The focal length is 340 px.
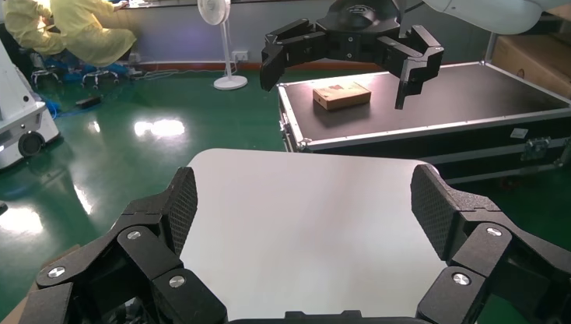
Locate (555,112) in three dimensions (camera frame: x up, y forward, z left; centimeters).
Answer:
(23.5, 160.7, -128.2)

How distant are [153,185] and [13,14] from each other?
2.276m

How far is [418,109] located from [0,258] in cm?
211.0

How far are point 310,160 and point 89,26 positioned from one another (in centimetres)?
328.7

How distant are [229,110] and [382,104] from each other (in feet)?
5.151

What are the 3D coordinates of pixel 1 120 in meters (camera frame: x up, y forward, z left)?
(0.273, 2.173, 1.857)

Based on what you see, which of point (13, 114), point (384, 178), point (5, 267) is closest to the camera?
point (384, 178)

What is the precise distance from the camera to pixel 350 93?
1.723 m

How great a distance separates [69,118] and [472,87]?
298.2 cm

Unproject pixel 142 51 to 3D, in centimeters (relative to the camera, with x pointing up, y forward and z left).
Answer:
(122.1, 368.1, 157.1)

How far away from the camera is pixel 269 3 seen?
131.84 inches

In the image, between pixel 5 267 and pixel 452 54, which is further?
pixel 452 54

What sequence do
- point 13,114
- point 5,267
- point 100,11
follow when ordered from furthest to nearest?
point 100,11, point 13,114, point 5,267

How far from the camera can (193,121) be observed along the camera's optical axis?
9.012 feet

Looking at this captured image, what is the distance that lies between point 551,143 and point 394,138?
88.8cm

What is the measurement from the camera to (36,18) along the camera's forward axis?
2969mm

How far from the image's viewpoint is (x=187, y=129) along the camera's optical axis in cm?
262.8

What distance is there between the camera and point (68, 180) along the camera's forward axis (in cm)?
207.0

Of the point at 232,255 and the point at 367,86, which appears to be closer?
the point at 232,255

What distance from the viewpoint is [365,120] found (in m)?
1.566

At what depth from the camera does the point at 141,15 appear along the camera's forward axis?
347.7cm

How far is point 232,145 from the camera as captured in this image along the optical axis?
245.2 centimetres
